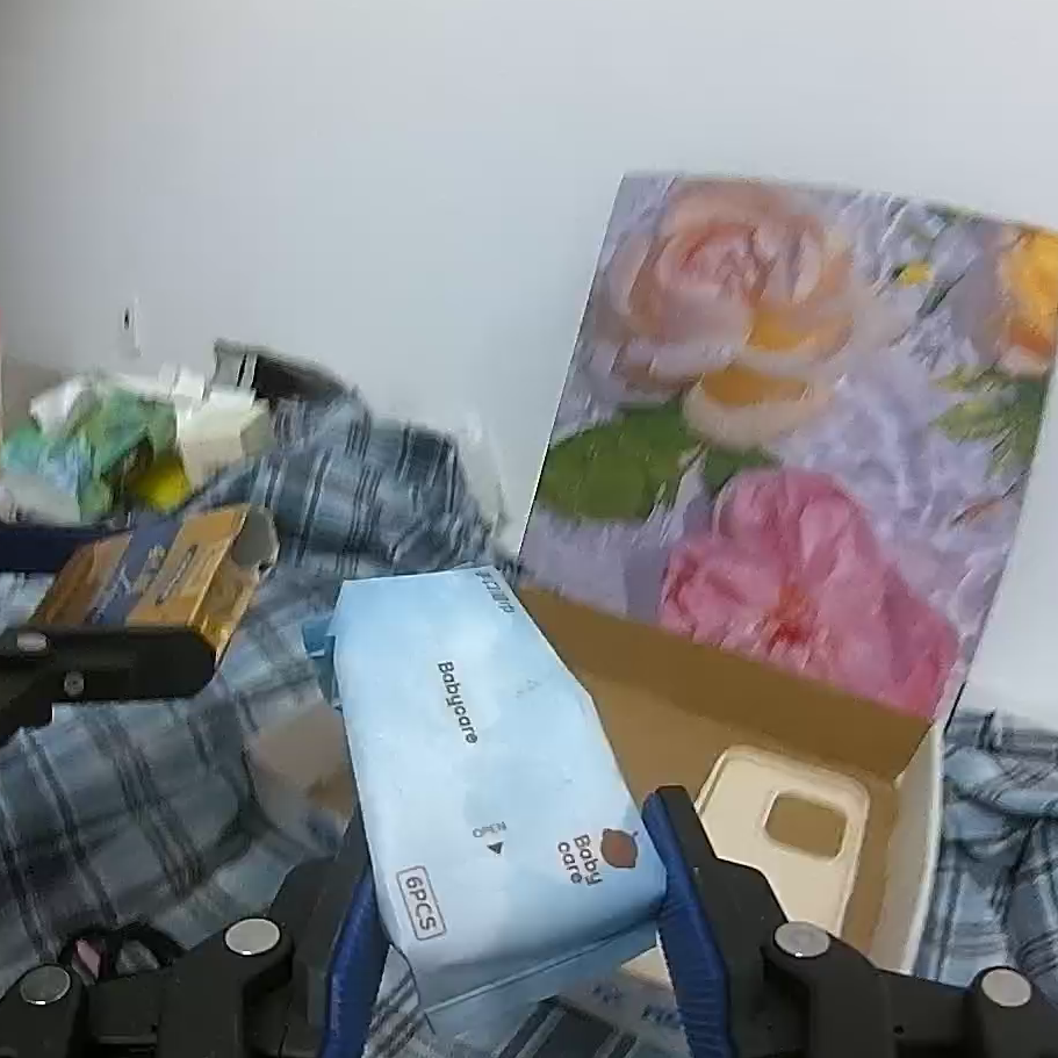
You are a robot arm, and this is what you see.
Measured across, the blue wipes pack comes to 4 cm.
